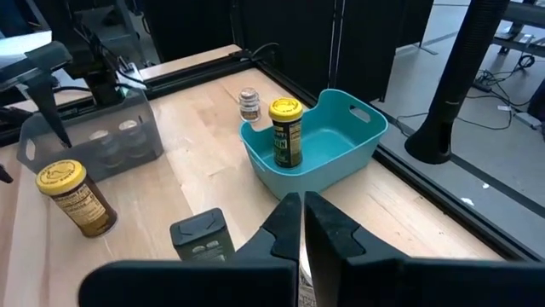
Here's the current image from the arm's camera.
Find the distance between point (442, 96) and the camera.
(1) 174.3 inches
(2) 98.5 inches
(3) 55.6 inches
3
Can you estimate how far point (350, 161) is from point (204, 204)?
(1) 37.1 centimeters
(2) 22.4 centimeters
2
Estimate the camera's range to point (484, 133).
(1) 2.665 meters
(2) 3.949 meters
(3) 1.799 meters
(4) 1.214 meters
3
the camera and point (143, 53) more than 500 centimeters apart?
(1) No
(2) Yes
1
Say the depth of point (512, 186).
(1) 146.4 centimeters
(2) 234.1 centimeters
1
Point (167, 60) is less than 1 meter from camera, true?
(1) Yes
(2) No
2
